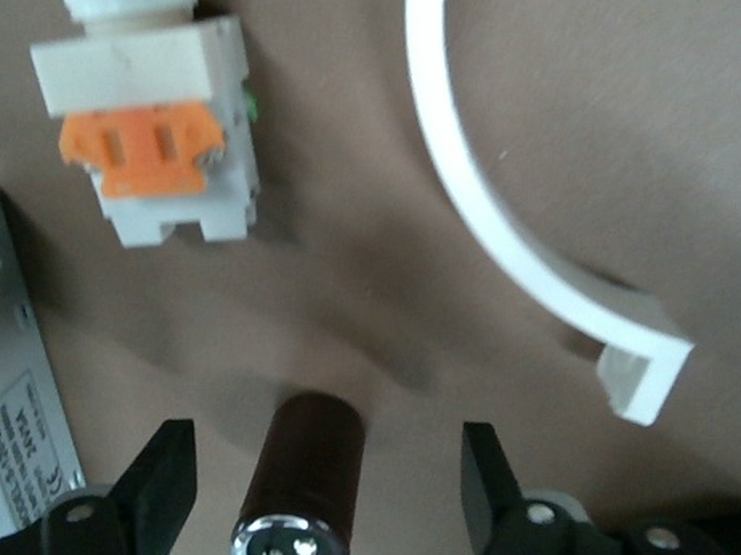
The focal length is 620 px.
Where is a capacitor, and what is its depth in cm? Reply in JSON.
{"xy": [299, 514], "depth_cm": 14.9}
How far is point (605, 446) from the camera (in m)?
0.183
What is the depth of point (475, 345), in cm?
17.4
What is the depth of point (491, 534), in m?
0.115
